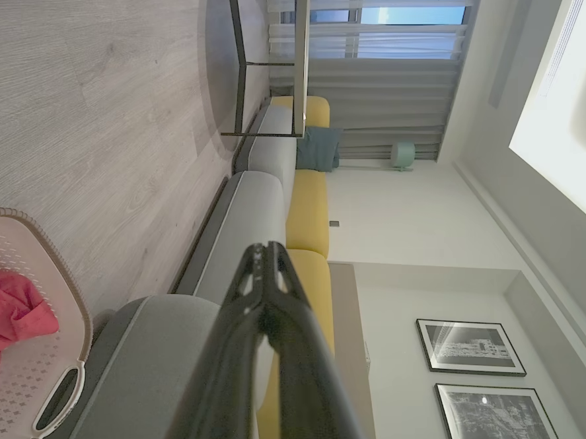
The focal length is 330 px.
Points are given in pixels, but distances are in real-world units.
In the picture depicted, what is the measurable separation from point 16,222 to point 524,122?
380.9 centimetres

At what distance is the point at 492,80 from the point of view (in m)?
3.764

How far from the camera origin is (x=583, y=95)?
2.590 meters

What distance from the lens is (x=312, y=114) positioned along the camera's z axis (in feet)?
10.381

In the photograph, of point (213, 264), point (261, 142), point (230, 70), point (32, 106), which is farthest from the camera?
point (261, 142)

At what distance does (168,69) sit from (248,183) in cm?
79.6

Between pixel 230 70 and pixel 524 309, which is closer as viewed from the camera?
pixel 230 70

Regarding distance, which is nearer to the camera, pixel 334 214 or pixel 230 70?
pixel 230 70

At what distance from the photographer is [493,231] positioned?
3.262m

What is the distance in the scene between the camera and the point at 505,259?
2.920 m

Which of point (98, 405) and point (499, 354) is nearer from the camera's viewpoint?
point (98, 405)

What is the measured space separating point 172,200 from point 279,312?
1.170 meters

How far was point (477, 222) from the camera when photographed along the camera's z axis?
3383mm

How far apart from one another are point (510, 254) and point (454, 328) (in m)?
0.921

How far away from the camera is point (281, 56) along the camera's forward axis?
11.712ft

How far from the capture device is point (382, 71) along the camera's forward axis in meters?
3.865

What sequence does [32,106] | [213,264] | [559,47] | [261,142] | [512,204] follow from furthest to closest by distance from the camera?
[512,204] → [559,47] → [261,142] → [213,264] → [32,106]

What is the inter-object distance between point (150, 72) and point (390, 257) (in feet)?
7.964

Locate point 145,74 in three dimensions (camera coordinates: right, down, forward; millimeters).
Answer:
(-441, -432, 917)

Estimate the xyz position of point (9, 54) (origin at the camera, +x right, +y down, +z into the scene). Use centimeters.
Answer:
(-46.4, -27.1, 47.7)

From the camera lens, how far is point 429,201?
12.031 ft

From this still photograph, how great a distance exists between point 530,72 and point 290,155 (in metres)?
2.706

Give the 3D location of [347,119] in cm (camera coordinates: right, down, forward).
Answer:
(68.9, -129.8, 415.8)
